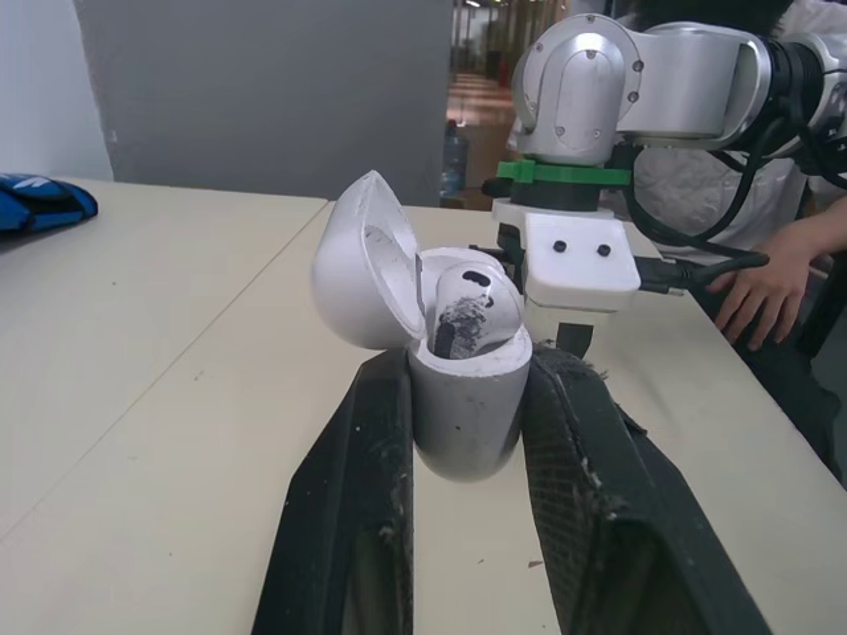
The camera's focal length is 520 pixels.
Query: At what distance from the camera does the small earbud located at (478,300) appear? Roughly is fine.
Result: Roughly 3 inches.
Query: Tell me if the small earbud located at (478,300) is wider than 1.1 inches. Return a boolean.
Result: False
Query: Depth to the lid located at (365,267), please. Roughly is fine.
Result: Roughly 3 inches.
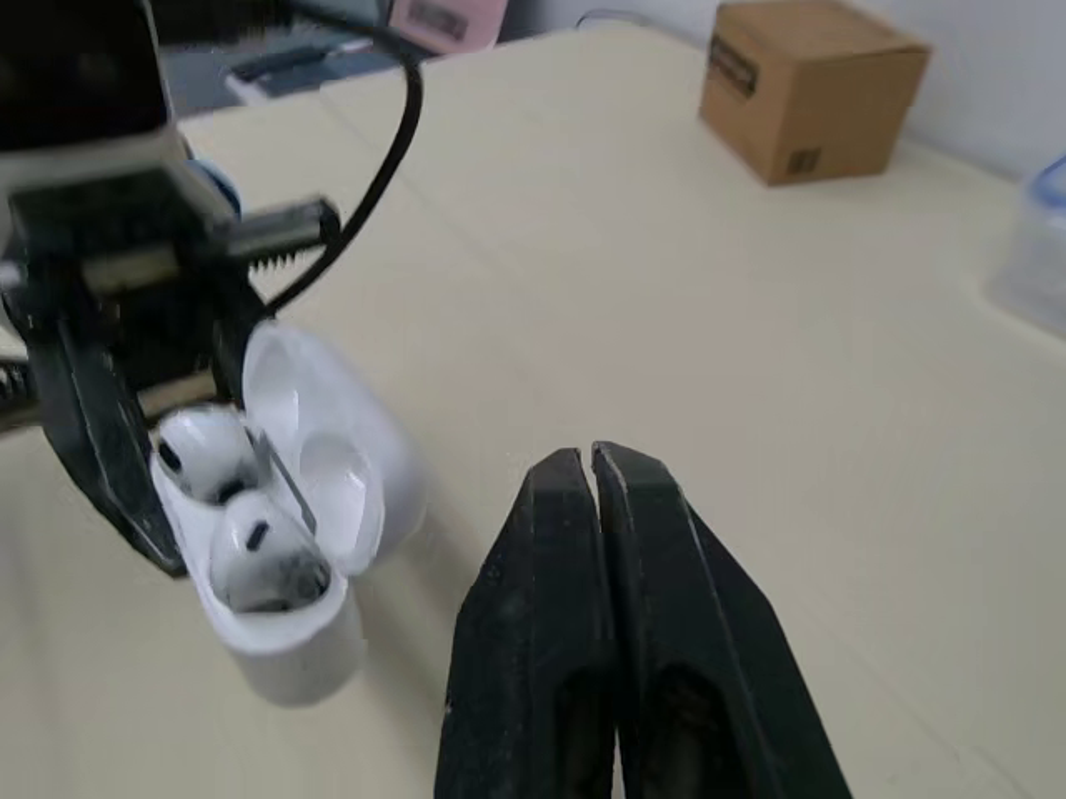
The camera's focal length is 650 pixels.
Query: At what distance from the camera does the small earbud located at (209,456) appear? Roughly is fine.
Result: Roughly 4 inches.
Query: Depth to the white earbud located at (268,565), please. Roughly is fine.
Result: Roughly 3 inches.
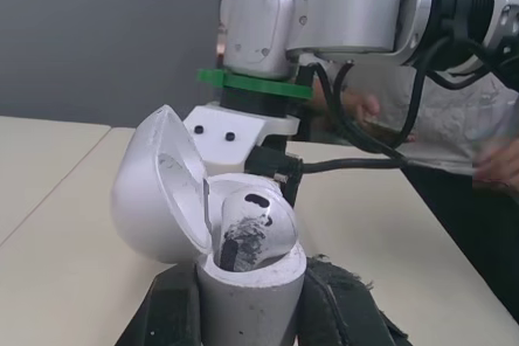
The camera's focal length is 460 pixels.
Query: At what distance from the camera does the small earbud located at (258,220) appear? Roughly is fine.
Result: Roughly 3 inches.
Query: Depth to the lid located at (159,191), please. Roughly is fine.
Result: Roughly 4 inches.
